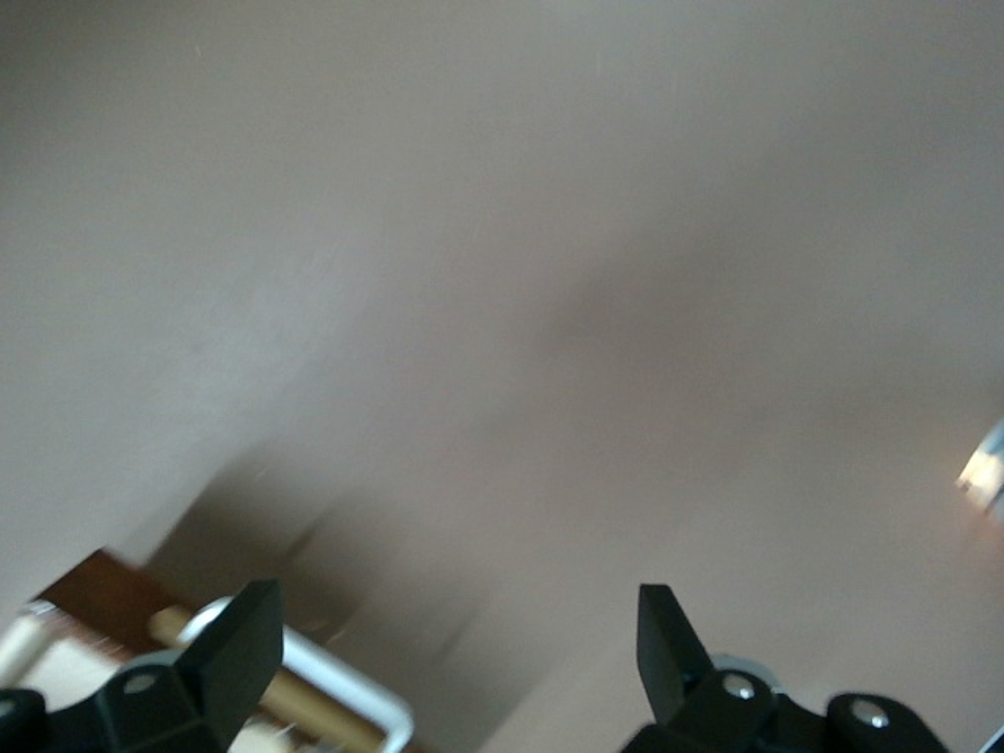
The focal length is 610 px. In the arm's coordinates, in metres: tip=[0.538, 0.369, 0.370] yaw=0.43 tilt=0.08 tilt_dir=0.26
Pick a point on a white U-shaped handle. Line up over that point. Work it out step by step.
White U-shaped handle: at (311, 662)
Spot straight below the gripper: (454, 391)
Offset right in the picture ≈ -0.101 m
Offset up in the picture ≈ -0.157 m
Picture right, in the arm's axes = (cos(yaw), sin(yaw)) = (cos(0.43), sin(0.43)) = (0.909, 0.417)
Picture up, in the arm's axes = (-sin(yaw), cos(yaw)) = (-0.417, 0.909)
Move = offset right · picture right + offset up · picture up = -0.101 · (0.909, 0.417) + (-0.157) · (-0.417, 0.909) = (-0.026, -0.185) m
Goal = tip + move = (0.538, 0.369) + (-0.026, -0.185) = (0.512, 0.184) m
Distance to move = √((-0.026)² + (-0.185)²) = 0.187 m
Already lined up (within 0.02 m)? 0.187 ≥ 0.02, so no
